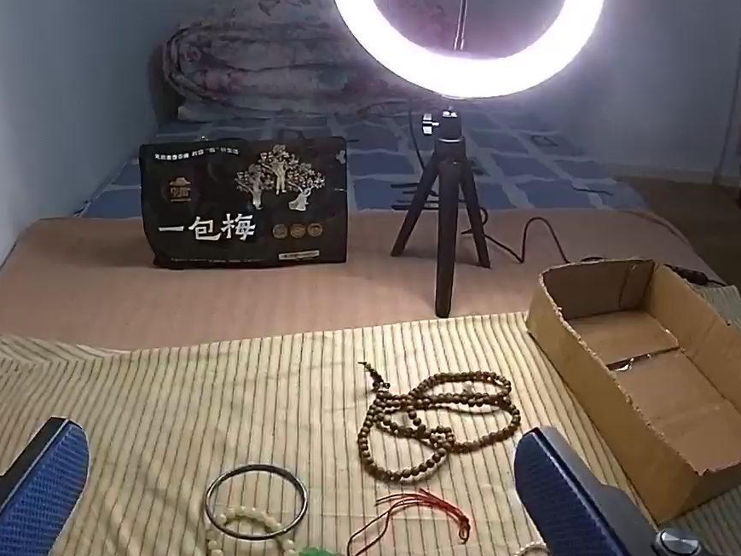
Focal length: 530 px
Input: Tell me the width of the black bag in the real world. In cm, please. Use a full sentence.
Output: The real-world width of the black bag is close to 14.7 centimetres.
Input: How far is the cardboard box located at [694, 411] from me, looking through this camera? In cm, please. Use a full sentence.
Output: The estimated depth of the cardboard box located at [694, 411] from the camera is 35.9 centimetres.
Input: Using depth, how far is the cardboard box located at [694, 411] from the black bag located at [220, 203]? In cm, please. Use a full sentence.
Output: A string stretched from the cardboard box located at [694, 411] to the black bag located at [220, 203] would measure 53.9 centimetres.
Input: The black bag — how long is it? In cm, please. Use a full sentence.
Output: A ruler laid along the black bag would read about 23.6 centimetres.
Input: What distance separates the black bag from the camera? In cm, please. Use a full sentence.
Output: The camera's distance to the black bag comes out to 59.3 centimetres.
